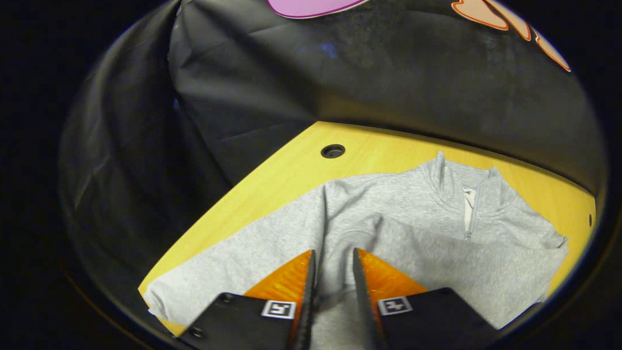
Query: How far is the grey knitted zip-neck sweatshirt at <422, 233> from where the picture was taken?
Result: About 192 millimeters.
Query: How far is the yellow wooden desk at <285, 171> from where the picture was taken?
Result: About 393 millimeters.
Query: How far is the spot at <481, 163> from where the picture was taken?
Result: About 257 millimeters.
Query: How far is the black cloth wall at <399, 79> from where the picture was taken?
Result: About 284 millimeters.
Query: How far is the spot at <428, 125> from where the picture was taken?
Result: About 328 millimeters.
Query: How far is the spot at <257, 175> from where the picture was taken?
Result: About 405 millimeters.
